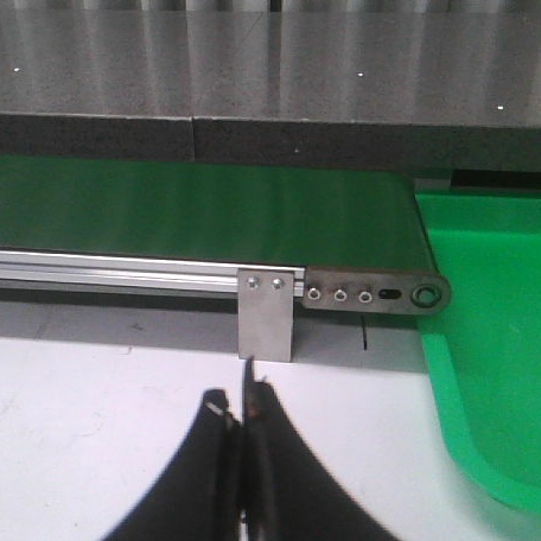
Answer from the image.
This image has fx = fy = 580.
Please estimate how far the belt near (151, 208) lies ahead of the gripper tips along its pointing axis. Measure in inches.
11.5
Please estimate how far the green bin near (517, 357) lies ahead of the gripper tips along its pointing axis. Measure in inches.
9.2
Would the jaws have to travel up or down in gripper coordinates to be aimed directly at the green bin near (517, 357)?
down
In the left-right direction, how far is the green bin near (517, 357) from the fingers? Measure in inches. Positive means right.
7.0
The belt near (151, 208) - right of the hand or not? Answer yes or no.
No.
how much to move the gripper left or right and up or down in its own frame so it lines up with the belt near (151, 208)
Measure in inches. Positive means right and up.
(-2.3, -1.2)
